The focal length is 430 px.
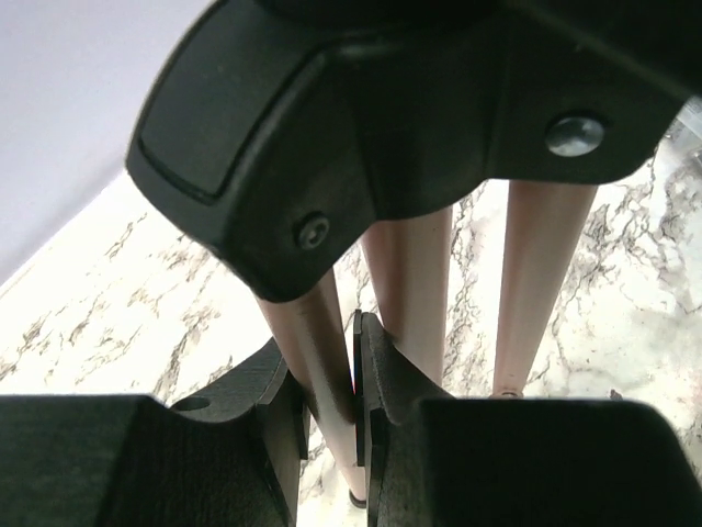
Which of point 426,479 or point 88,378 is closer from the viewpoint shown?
point 426,479

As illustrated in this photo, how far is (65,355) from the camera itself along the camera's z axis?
424 mm

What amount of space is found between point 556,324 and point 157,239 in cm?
40.8

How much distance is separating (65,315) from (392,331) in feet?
1.502

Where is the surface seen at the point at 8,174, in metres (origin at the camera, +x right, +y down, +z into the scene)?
(-0.369, -0.101, 0.453)

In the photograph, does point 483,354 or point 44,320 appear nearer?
point 483,354

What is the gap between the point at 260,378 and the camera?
0.088 metres

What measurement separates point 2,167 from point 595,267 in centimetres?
58.6

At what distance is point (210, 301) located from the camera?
16.51 inches

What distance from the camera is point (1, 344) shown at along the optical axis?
1.468ft

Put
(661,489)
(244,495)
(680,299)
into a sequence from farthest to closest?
1. (680,299)
2. (244,495)
3. (661,489)

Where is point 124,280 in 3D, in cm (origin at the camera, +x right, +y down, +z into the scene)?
(-24.4, 1.2, 45.4)

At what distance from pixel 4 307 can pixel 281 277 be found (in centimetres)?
55.6

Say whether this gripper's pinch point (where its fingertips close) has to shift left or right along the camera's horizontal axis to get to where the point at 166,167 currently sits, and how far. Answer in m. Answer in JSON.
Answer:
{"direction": "left", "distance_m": 0.019}

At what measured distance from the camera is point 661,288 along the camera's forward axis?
0.339 metres

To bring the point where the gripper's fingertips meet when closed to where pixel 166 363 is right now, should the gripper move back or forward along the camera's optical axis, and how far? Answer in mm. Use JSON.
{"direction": "forward", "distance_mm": 248}

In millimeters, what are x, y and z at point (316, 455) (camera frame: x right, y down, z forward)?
(-30, 145, 333)

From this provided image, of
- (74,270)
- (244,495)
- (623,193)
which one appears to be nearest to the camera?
(244,495)

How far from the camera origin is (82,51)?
45.7 centimetres

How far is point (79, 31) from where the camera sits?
446 mm

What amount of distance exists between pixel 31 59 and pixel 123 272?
22.8cm

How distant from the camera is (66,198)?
510 millimetres

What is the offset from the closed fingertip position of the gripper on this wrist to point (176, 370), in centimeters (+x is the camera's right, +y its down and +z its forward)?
(-15.7, 7.4, 24.2)

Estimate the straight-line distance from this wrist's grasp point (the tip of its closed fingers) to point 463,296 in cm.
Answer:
24.2

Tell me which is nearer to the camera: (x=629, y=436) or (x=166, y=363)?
(x=629, y=436)

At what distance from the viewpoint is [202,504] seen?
4.7 centimetres

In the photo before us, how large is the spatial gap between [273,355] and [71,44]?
1.672 feet
